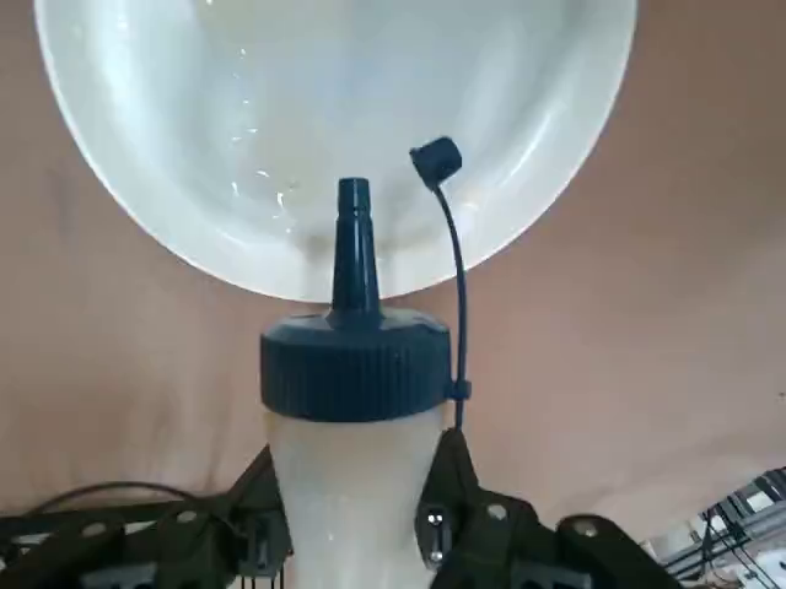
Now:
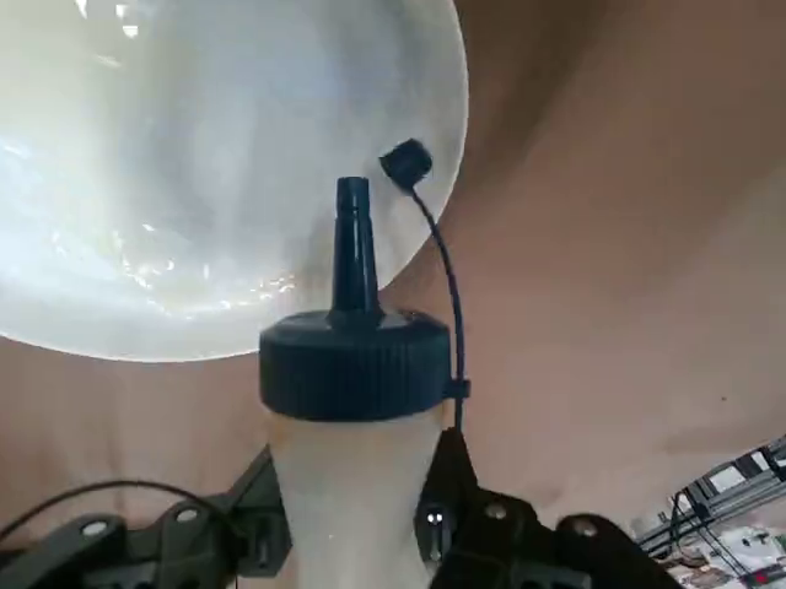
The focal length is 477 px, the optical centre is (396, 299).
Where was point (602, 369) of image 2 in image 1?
[674, 351]
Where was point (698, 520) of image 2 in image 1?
[732, 540]
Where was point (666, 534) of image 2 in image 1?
[698, 554]
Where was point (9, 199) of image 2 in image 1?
[214, 140]
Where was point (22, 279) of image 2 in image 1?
[209, 216]
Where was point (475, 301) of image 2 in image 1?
[575, 267]
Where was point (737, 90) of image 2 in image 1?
out of view
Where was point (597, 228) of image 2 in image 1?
[695, 198]
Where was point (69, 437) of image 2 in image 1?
[192, 387]
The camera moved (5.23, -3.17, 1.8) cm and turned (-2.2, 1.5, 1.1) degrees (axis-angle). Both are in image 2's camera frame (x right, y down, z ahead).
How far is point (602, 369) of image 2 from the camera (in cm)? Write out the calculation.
Match in image 1: (674, 351)
Lens distortion: small
Corrected for the turn = (674, 351) rotated by (2.2, -1.5, -1.1) degrees = (657, 327)
Shift in x = 657 - 602 = 55 px
Pixels from centre = 657 - 396 = 261 px
Depth = (focal length · move right - pixels from centre · move ahead) / shift = (477 · 5.23 - 261 · 1.8) / 55 = (2494.71 - 469.8) / 55 = 2024.91 / 55 = 36.8 cm
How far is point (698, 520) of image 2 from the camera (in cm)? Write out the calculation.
Match in image 1: (732, 540)
Lens distortion: small
Corrected for the turn = (732, 540) rotated by (2.2, -1.5, -1.1) degrees = (712, 507)
Shift in x = 712 - 698 = 14 px
Pixels from centre = 712 - 396 = 316 px
Depth = (focal length · move right - pixels from centre · move ahead) / shift = (477 · 5.23 - 316 · 1.8) / 14 = (2494.71 - 568.8) / 14 = 1925.91 / 14 = 137.6 cm
